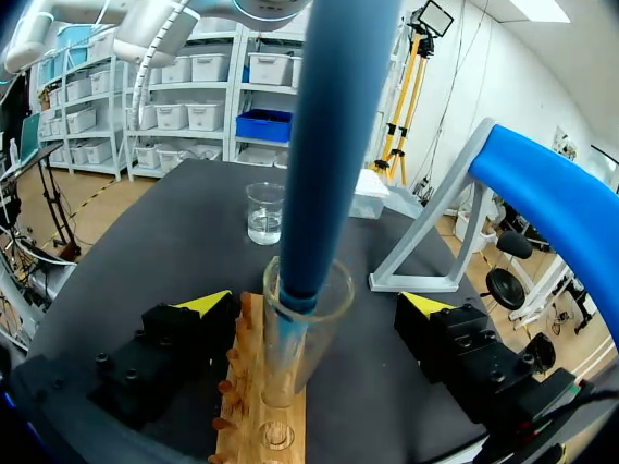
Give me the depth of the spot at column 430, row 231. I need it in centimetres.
Roughly 47.9 centimetres from the viewpoint.

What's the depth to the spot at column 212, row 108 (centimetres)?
I'd say 149.0 centimetres.

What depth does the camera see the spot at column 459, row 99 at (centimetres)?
About 178.1 centimetres from the camera.

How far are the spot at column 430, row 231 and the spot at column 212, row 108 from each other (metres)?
About 1.738 metres.

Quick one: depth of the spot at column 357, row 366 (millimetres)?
The spot at column 357, row 366 sits about 223 millimetres away.

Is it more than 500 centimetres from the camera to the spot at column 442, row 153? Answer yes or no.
No.

